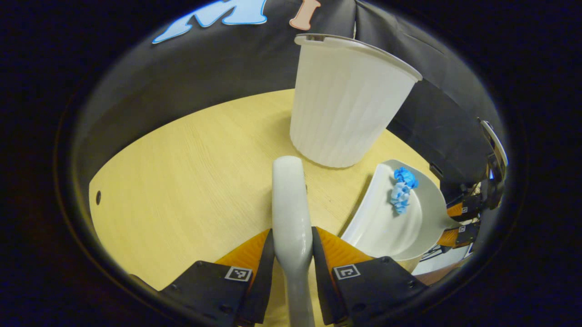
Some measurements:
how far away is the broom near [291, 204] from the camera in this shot 137 millimetres
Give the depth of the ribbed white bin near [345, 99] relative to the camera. 183 millimetres
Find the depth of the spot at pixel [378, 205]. 268 millimetres
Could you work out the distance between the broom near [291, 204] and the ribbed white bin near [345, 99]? 179 millimetres
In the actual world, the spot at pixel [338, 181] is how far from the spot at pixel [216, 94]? 474 millimetres
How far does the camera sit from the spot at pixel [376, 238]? 218 millimetres
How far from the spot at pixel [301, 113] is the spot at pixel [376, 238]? 318 millimetres
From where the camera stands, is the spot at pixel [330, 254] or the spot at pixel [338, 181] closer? the spot at pixel [330, 254]
